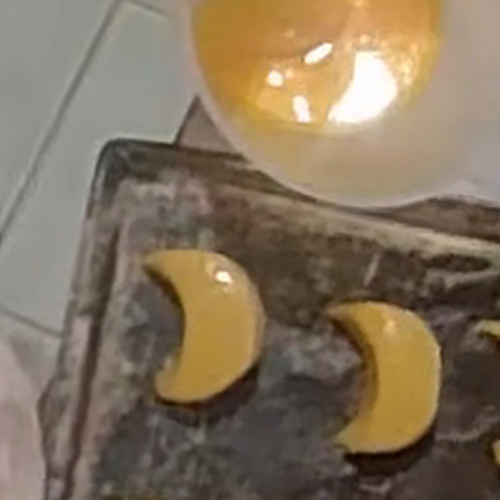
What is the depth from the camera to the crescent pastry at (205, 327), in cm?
58.7
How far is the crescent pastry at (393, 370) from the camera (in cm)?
59.3
